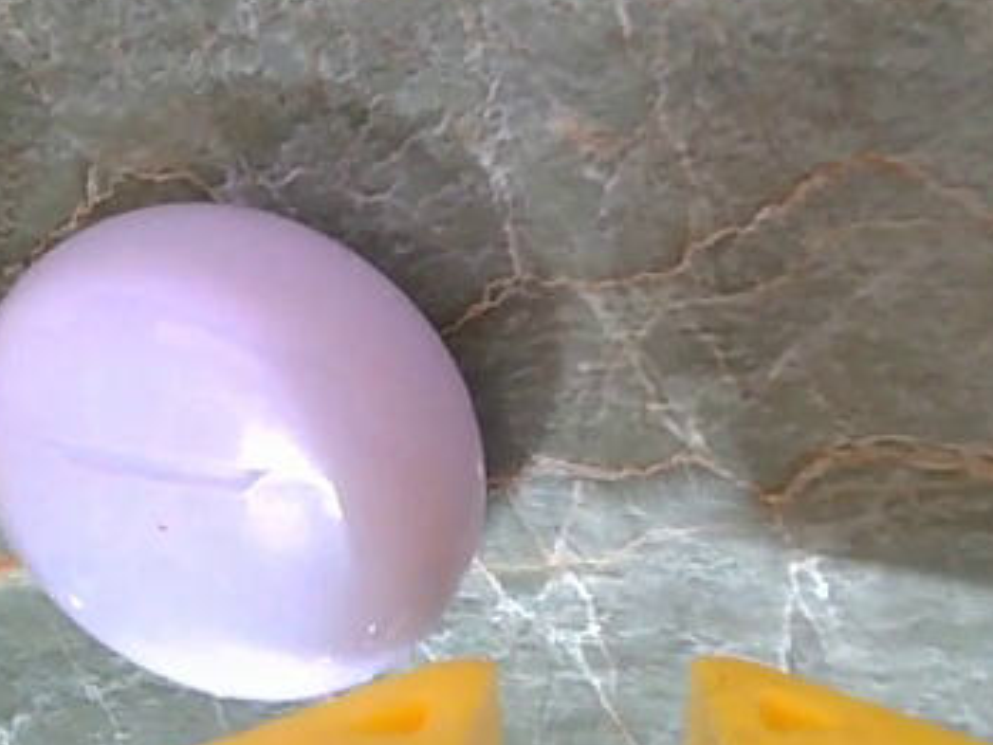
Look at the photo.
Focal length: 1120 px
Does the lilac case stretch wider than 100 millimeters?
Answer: no
